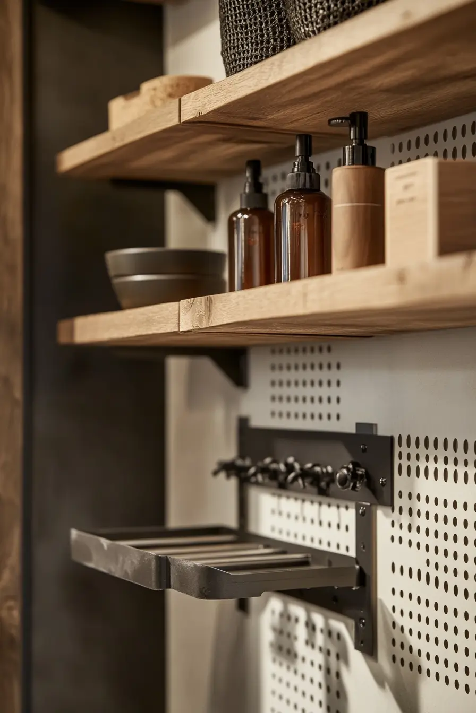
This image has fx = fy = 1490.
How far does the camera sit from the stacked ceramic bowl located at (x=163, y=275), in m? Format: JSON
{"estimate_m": 2.145}

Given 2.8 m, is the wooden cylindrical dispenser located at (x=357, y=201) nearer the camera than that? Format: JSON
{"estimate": true}

